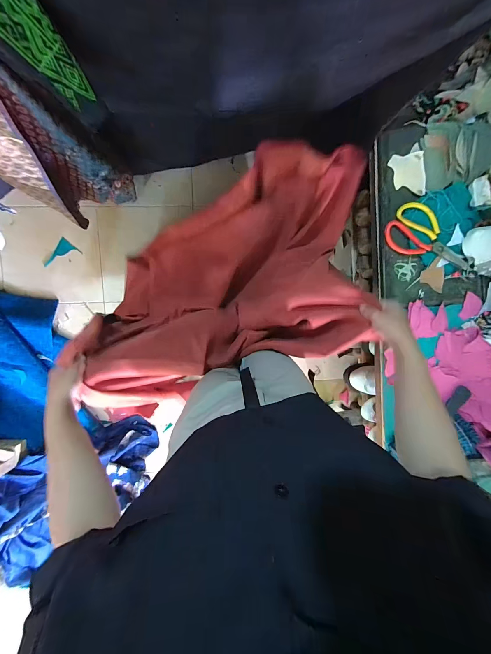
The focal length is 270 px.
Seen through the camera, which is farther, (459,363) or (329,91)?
(459,363)

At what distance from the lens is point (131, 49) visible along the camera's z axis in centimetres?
44.8

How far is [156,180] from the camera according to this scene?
115.4 centimetres

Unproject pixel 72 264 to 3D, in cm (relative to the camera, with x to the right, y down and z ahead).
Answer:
(-74.2, -26.7, 116.7)

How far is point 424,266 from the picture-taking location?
634 mm

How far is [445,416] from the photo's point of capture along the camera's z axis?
38.3 cm

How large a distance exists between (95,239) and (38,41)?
90.3 centimetres

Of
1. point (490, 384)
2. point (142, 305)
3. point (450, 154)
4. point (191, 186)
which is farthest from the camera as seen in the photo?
point (191, 186)

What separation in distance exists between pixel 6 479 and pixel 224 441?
121.5 centimetres

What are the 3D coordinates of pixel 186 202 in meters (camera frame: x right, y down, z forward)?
(-0.263, -0.549, 1.210)

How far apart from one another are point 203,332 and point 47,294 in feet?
2.865

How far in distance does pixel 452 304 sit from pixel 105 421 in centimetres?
139.6

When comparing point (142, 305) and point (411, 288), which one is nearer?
point (411, 288)

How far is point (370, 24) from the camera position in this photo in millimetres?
469

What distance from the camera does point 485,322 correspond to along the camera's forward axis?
0.664m

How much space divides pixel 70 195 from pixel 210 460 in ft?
3.031

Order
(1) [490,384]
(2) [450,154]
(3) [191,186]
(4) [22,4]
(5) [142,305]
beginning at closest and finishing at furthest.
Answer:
(4) [22,4] < (2) [450,154] < (1) [490,384] < (5) [142,305] < (3) [191,186]

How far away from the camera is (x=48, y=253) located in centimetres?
115.8

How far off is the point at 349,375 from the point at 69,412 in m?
0.760

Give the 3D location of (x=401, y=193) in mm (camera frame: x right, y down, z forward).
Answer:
(349, -299, 612)

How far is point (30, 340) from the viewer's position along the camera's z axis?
1.138 m

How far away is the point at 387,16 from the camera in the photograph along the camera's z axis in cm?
45.5
